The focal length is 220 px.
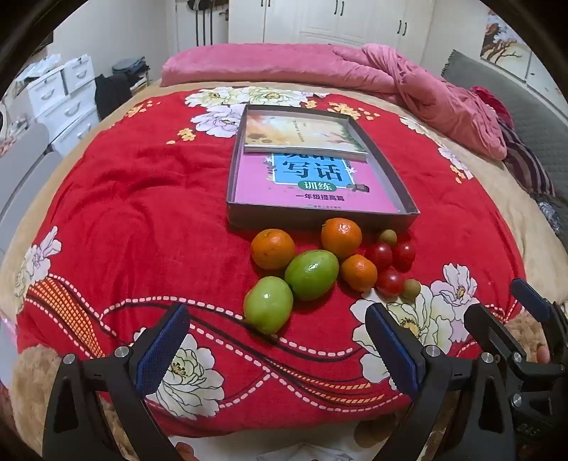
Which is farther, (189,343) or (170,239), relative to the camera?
(170,239)

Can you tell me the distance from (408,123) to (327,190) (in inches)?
17.33

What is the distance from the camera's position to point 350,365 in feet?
0.55

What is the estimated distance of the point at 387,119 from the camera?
1.488 feet

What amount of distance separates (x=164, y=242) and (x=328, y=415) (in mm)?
235

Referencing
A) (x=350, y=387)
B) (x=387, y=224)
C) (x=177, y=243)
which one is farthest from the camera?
(x=387, y=224)

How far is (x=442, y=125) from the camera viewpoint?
1.734ft

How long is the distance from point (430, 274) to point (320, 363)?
166 millimetres

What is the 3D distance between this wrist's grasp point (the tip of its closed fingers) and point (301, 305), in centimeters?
7.1

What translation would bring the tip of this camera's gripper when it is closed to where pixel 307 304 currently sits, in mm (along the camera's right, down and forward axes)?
(26, 22, 65)

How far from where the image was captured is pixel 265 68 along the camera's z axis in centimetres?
58.2

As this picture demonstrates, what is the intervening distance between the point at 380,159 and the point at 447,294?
0.23 metres

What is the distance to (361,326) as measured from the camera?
18.4 cm

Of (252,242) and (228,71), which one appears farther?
(228,71)

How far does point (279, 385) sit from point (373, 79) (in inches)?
37.51

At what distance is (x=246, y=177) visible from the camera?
10.88 inches

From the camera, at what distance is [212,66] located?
568 mm

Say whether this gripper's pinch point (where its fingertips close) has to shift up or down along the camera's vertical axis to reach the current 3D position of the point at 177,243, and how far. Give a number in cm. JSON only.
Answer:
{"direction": "up", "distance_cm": 3.4}

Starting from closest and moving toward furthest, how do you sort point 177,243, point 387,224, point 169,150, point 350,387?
point 350,387 → point 177,243 → point 387,224 → point 169,150

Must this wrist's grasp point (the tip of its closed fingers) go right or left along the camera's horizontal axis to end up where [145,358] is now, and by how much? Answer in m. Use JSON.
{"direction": "left", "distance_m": 0.049}

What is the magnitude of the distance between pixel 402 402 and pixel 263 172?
327 millimetres

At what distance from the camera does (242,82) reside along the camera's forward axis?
599mm

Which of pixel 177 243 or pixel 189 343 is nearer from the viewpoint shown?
pixel 189 343

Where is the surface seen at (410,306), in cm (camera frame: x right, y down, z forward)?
(13.9, 6.8, 19.6)

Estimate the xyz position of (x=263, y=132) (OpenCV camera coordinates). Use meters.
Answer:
(-0.028, -0.189, 0.342)

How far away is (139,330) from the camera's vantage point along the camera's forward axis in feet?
0.54

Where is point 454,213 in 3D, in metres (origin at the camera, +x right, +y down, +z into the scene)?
(0.301, -0.051, 0.286)
